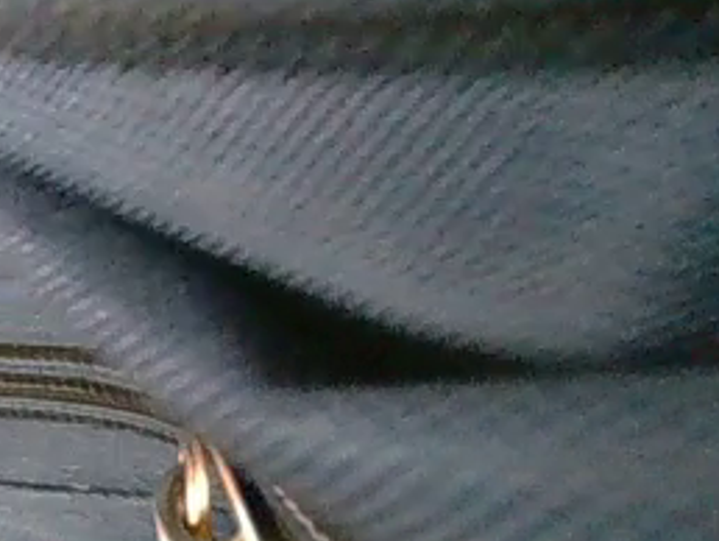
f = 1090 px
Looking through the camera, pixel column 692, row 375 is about 60 mm away.
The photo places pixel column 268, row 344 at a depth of 68 mm.
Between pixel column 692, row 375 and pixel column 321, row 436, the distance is 20 mm.
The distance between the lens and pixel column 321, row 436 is 64 mm.
